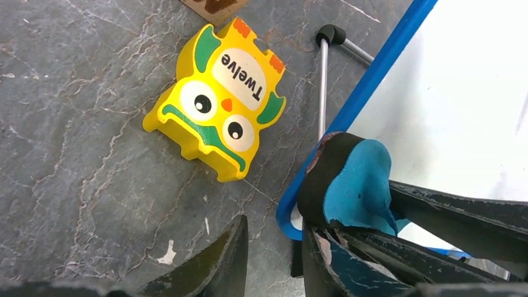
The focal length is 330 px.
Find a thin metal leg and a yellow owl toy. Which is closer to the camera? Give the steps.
Thin metal leg: pixel (347, 44), depth ≈ 24.1 cm
Yellow owl toy: pixel (220, 105), depth ≈ 14.5 cm
Depths: 14.5 < 24.1
Closer: yellow owl toy
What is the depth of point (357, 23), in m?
0.25
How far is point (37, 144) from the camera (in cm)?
11.5
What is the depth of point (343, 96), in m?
0.23
